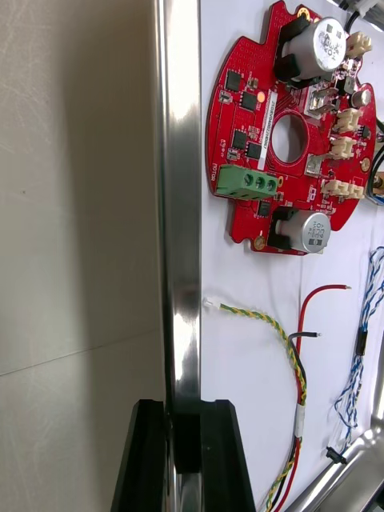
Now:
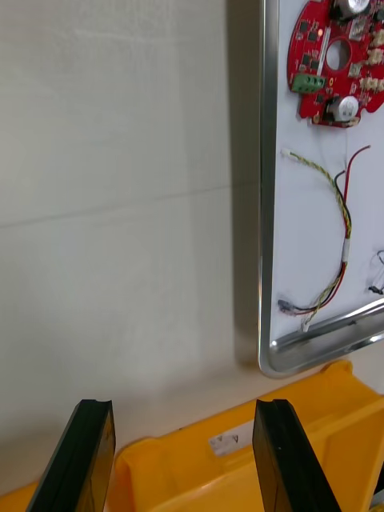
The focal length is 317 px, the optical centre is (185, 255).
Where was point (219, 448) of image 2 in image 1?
out of view
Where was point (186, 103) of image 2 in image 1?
out of view
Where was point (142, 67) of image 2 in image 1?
out of view
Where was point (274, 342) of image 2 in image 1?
out of view
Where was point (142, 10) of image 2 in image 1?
out of view
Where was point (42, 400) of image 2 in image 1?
out of view
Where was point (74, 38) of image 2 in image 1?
out of view
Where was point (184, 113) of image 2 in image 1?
out of view
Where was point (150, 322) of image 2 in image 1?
out of view
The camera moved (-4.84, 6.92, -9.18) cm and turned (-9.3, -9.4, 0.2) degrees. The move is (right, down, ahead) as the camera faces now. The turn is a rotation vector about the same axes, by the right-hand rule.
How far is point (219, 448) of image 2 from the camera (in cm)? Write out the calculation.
Match in image 1: out of view, so can't triangulate
Estimated depth ≈ 29.4 cm
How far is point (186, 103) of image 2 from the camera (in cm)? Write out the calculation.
Match in image 1: out of view, so can't triangulate
Estimated depth ≈ 20.1 cm
